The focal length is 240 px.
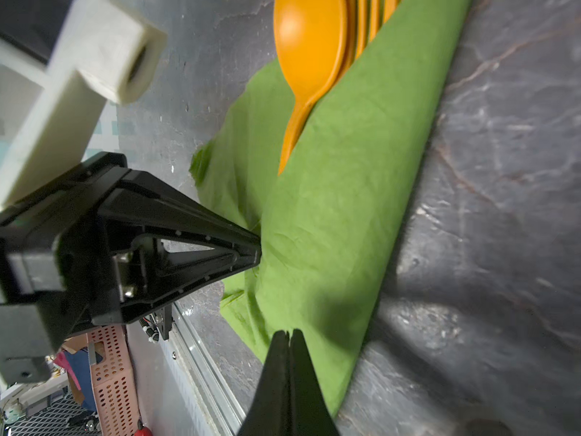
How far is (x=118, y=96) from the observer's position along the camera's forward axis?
90mm

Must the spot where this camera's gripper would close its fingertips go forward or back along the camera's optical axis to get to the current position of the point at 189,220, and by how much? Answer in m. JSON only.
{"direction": "forward", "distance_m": 0.028}

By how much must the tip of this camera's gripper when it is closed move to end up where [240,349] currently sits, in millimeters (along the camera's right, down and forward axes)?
(-37, 48, 98)

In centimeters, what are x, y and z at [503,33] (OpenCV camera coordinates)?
(5.5, -4.4, 6.1)

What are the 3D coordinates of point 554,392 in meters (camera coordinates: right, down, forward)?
(0.068, 0.042, 0.065)

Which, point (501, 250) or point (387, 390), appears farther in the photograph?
point (387, 390)

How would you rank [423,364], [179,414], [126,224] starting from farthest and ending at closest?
[179,414], [126,224], [423,364]

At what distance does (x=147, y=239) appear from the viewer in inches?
5.02

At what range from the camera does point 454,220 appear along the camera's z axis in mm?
75

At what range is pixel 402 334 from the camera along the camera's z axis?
0.305 feet

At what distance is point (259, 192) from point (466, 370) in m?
0.12

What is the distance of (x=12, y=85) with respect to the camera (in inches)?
3.16

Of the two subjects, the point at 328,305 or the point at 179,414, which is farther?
the point at 179,414

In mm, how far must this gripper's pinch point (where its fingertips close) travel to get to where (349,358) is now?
29

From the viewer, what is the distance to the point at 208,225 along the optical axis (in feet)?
0.43

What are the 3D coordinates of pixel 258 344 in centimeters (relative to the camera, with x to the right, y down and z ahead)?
(-1.9, 7.0, 14.7)

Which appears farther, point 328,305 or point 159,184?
point 159,184

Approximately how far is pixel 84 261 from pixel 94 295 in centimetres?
2.8

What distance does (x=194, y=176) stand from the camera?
192 millimetres

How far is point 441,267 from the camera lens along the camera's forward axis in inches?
3.15

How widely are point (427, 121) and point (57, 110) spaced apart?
126 millimetres

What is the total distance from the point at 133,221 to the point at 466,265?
0.417 feet

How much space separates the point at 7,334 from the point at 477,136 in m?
0.17

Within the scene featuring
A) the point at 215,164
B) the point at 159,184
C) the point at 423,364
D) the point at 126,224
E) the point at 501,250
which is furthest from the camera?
the point at 215,164

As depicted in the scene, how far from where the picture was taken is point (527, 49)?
5.9cm

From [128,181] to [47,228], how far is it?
44mm

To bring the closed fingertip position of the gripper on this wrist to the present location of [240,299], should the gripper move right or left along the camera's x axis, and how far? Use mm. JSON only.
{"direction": "left", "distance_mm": 32}
